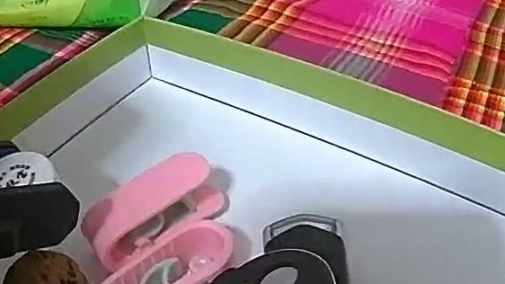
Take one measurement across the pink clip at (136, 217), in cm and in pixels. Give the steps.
True size ≈ 4.4 cm
Opposite edges: (90, 243), (208, 177)
Size in the image = √((208 - 90)² + (243 - 177)²) = 135 px
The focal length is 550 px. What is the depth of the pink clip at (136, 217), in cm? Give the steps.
Distance = focal length × true size / size in the image = 550 × 4.4 / 135 = 17.9 cm
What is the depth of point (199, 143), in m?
0.232
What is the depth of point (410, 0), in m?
0.338
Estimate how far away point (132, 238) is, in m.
0.180
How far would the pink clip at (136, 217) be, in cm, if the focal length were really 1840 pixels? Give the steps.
Distance = focal length × true size / size in the image = 1840 × 4.4 / 135 = 60.0 cm
